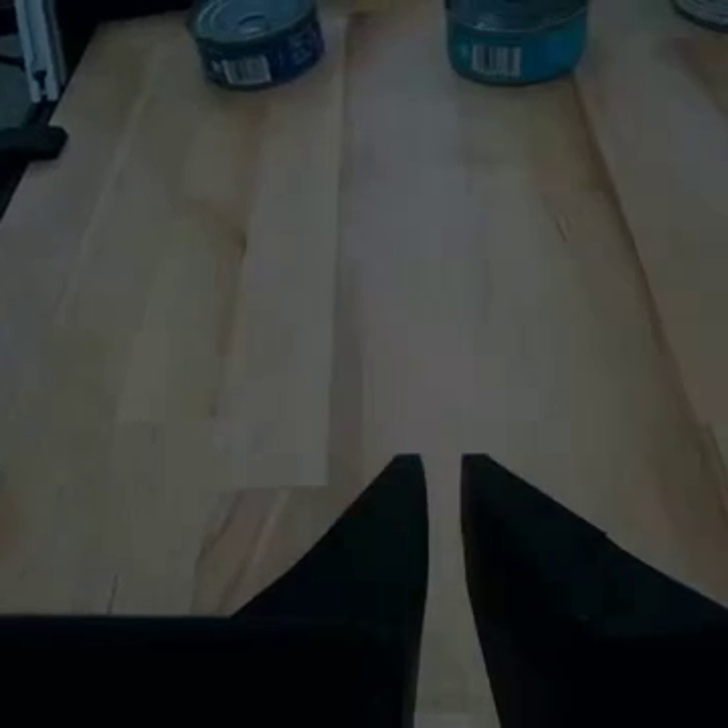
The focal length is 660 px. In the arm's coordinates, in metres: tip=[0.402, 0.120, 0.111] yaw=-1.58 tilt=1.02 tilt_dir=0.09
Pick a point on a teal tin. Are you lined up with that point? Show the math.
Teal tin: pixel (518, 41)
Going straight down, the gripper lands at: (475, 660)
Error right in the image ≈ 0.053 m
Error up in the image ≈ 0.317 m
Image right, in the arm's axes = (cos(yaw), sin(yaw)) = (cos(-1.58), sin(-1.58)) = (-0.009, -1.000)
Image up, in the arm's axes = (-sin(yaw), cos(yaw)) = (1.000, -0.009)
Move = error right × image right + error up × image up = 0.053 × (-0.009, -1.000) + 0.317 × (1.000, -0.009) = (0.317, -0.056) m
Goal = tip + move = (0.402, 0.120) + (0.317, -0.056) = (0.719, 0.064) m
Length of the move = √(0.317² + (-0.056)²) = 0.322 m
Lined up (within 0.02 m)? 0.322 ≥ 0.02, so no
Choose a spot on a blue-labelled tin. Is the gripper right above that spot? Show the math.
Blue-labelled tin: pixel (257, 37)
Going straight down, the gripper lands at: (475, 660)
Error right in the image ≈ -0.100 m
Error up in the image ≈ 0.352 m
Image right, in the arm's axes = (cos(yaw), sin(yaw)) = (cos(-1.58), sin(-1.58)) = (-0.009, -1.000)
Image up, in the arm's axes = (-sin(yaw), cos(yaw)) = (1.000, -0.009)
Move = error right × image right + error up × image up = -0.100 × (-0.009, -1.000) + 0.352 × (1.000, -0.009) = (0.353, 0.097) m
Goal = tip + move = (0.402, 0.120) + (0.353, 0.097) = (0.755, 0.217) m
Length of the move = √(0.353² + 0.097²) = 0.366 m
Lined up (within 0.02 m)? 0.366 ≥ 0.02, so no
